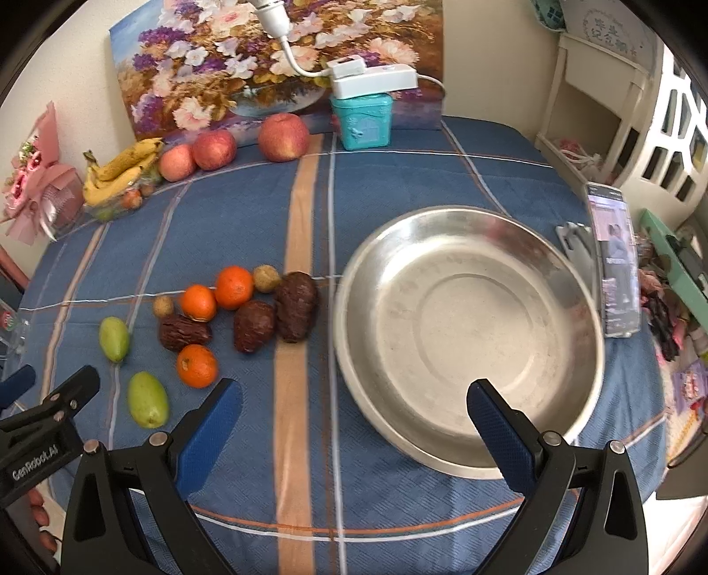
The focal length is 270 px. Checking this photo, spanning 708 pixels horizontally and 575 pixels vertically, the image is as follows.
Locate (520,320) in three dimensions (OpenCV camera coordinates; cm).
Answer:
(14.6, 1.5, 20.6)

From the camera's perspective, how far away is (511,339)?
19.9 cm

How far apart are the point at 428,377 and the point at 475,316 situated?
6.7 cm

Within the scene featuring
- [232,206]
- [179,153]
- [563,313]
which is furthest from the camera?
[179,153]

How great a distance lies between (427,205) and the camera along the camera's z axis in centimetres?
27.1

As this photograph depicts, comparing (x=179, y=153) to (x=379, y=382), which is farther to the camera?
(x=179, y=153)

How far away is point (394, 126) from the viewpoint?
1.244 ft

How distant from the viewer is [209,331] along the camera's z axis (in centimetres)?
20.8

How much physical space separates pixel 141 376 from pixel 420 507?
0.777 feet

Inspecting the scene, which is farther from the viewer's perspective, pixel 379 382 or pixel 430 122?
pixel 430 122

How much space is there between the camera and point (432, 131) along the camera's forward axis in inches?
14.87

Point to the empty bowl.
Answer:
(588, 398)

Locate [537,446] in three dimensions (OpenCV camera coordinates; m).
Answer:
(0.054, 0.042, 0.058)

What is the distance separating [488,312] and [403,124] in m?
0.348

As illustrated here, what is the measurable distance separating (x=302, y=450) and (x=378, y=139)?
38.5 cm

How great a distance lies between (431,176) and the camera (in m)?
0.302

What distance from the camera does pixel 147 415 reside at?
155 mm

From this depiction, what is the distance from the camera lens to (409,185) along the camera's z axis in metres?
0.290
